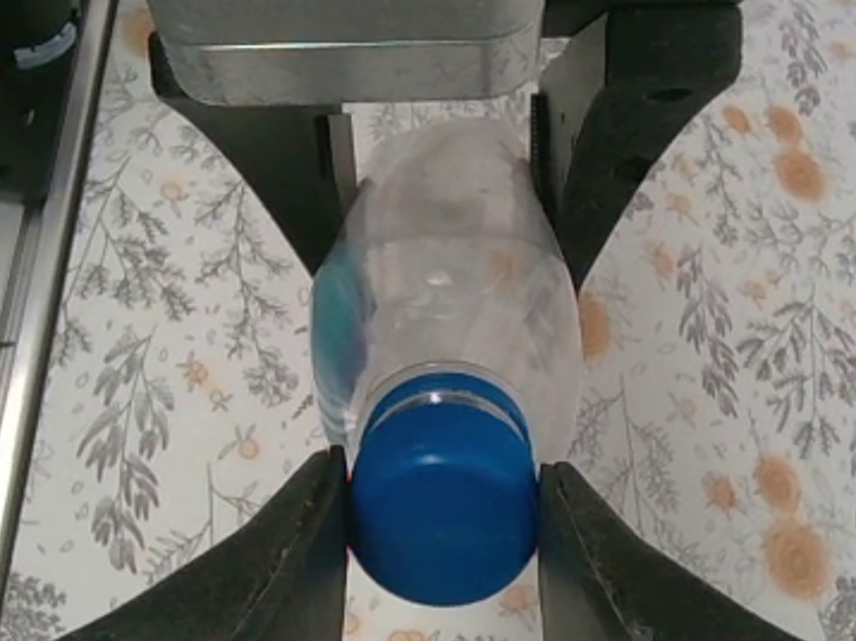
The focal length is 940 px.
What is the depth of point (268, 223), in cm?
47.3
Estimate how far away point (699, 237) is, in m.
0.566
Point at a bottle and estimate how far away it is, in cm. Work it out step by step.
Pixel: (443, 292)
Endpoints: (317, 374), (579, 351)
Apparent span = sqrt((579 - 317)^2 + (374 - 351)^2) = 263 px
Physical span: about 5.3 cm
Distance from the camera = focal length * physical span / apparent span = 940 * 5.3 / 263 = 18.9 cm
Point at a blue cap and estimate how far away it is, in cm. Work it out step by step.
Pixel: (443, 481)
Endpoints: (444, 374), (444, 603)
Apparent span = 603 - 374 = 229 px
Physical span: about 3.6 cm
Distance from the camera = focal length * physical span / apparent span = 940 * 3.6 / 229 = 14.8 cm
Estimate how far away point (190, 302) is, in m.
0.442
